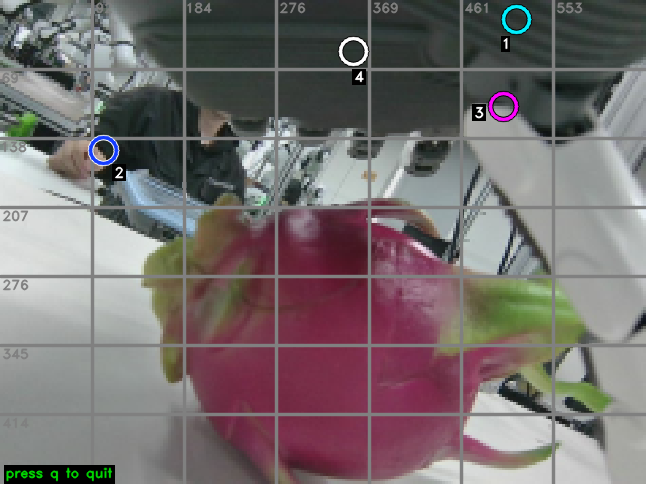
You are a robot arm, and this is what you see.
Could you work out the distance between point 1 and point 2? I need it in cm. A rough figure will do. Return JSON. {"value_cm": 130}
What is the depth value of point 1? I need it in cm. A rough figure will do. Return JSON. {"value_cm": 6}
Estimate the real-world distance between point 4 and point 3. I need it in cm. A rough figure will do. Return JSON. {"value_cm": 3}
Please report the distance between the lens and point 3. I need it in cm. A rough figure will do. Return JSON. {"value_cm": 8}
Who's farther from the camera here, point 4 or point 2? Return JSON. {"value": "point 2"}
